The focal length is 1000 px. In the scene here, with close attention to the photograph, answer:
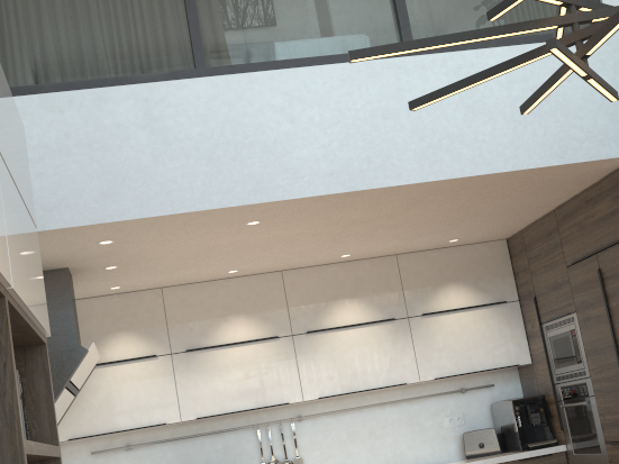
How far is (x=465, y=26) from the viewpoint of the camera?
5.53 metres

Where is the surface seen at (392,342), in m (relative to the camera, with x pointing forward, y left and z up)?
(7.15, -0.60, -0.79)

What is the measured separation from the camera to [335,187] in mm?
5153

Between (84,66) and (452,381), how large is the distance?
3.78m

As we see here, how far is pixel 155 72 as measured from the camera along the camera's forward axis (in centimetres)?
519

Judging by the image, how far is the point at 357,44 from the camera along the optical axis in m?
5.40

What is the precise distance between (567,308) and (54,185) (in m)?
3.47

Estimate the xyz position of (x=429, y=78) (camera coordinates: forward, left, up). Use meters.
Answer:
(5.37, -0.64, 0.82)

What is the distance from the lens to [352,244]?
6.61 meters

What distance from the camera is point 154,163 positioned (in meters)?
5.03

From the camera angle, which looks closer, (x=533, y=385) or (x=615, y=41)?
(x=615, y=41)

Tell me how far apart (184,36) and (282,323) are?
2.50 m

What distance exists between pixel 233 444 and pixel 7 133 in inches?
179

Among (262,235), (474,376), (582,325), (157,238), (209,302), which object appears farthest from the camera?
(474,376)

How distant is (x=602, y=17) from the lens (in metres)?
2.62

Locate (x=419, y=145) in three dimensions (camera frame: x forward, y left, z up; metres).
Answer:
(5.28, -0.58, 0.46)

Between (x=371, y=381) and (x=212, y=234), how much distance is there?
2.05 m

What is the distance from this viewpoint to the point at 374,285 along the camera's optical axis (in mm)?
7224

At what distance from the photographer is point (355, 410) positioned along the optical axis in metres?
7.32

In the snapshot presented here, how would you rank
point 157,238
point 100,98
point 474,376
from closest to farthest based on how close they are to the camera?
1. point 100,98
2. point 157,238
3. point 474,376

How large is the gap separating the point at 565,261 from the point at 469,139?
1606 mm

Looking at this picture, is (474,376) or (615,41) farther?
(474,376)

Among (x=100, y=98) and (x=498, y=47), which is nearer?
(x=100, y=98)
